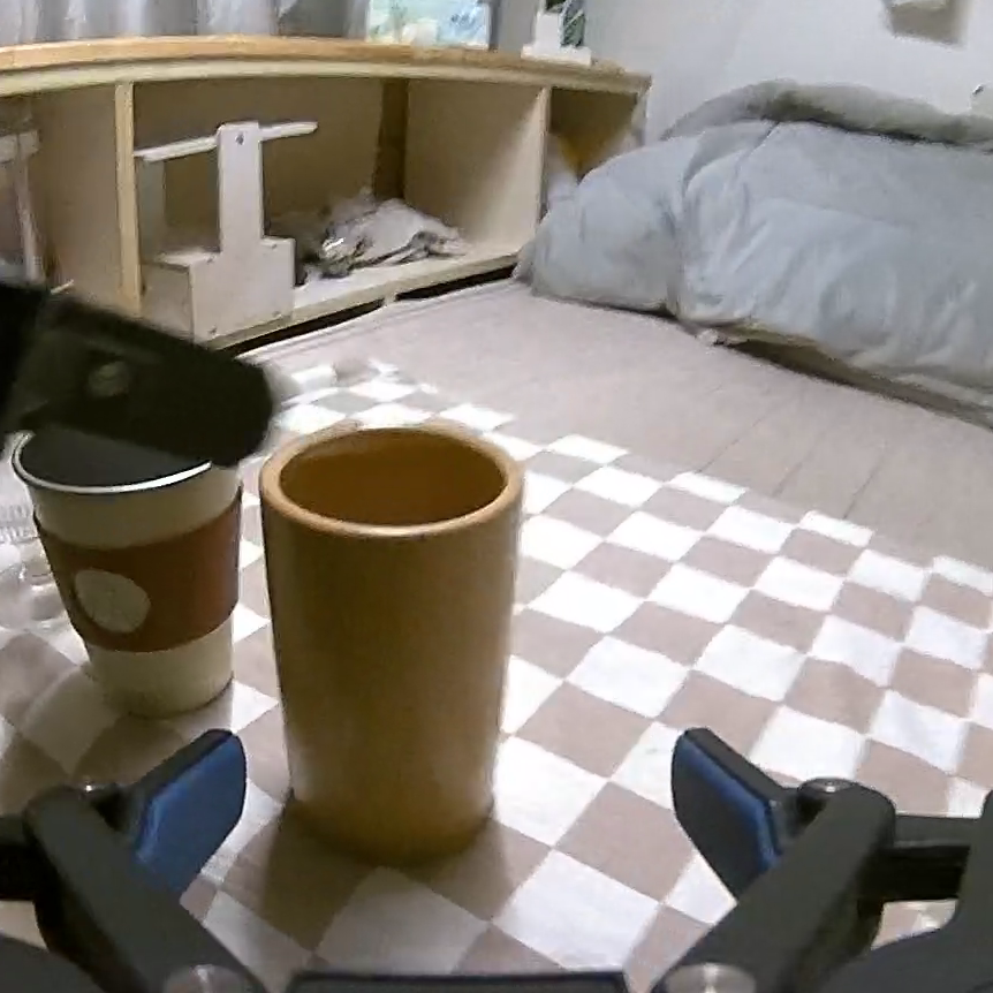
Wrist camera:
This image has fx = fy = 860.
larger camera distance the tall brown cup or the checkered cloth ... The checkered cloth
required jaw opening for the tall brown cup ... 65 mm
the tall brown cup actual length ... 136 mm
